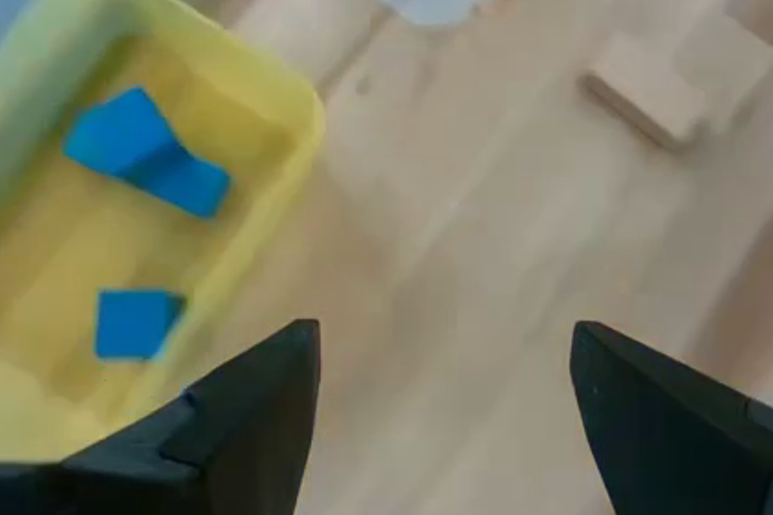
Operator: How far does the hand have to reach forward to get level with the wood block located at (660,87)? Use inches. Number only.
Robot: 8.5
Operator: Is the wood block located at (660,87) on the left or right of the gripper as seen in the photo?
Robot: right
